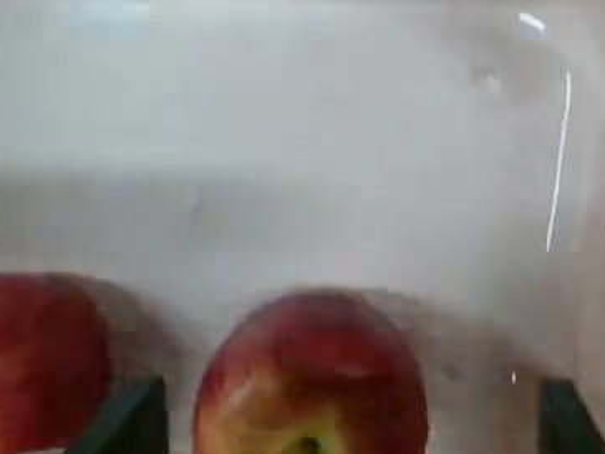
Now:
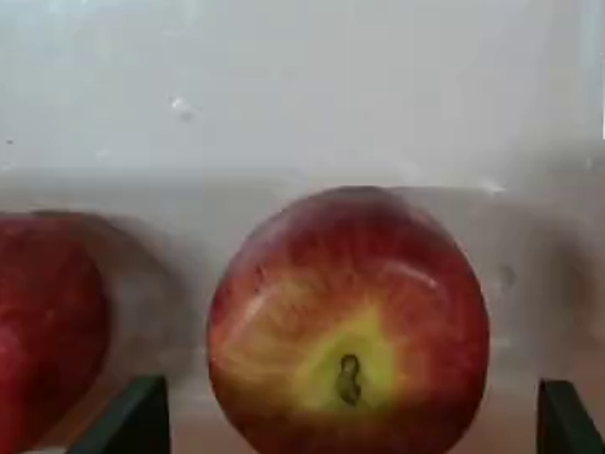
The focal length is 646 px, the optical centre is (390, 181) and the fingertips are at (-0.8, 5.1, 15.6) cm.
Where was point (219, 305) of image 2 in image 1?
[207, 388]
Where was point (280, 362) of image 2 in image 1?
[253, 440]
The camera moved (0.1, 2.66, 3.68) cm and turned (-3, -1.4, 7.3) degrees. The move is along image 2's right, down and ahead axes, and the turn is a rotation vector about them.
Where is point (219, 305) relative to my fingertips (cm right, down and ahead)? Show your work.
In image 1: (207, 388)
Lens distortion: small
Corrected for the turn = (207, 388) rotated by (3, 1.4, -7.3) degrees = (252, 370)
Shift in y = 370 - 305 = 65 px
Pixels from centre = 370 - 181 = 189 px
Depth = (focal length × move down - pixels from centre × move ahead) / shift = (646 × 2.66 - 189 × 3.68) / 65 = (1718.36 - 695.52) / 65 = 1022.84 / 65 = 15.7 cm
Right of the camera = (x - centre x) × depth / focal length = (219 - 390) × 15.7 / 646 = -4.2 cm
Down from the camera = (y - centre y) × depth / focal length = (305 - 181) × 15.7 / 646 = 3.0 cm
From the fingertips = (right, down, depth) - fingertips = (-4.2, 3.0, 15.7) - (-0.8, 5.1, 15.6) = (-3.4, -2.1, 0.1) cm
Between the fingers? no
